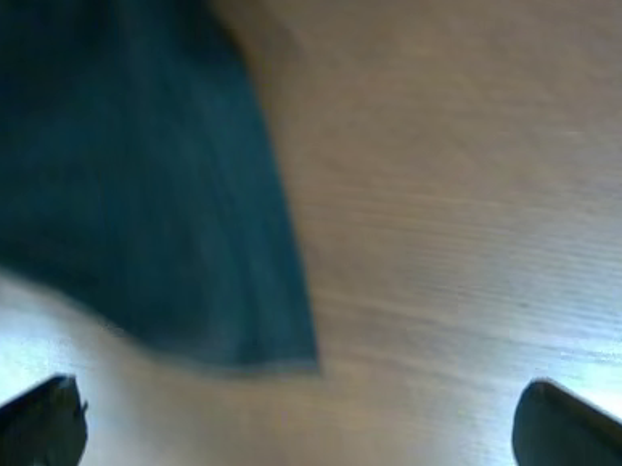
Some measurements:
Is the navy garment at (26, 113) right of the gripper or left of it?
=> left
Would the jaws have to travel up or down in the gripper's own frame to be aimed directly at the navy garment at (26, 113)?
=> up
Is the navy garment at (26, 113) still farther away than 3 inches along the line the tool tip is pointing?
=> yes
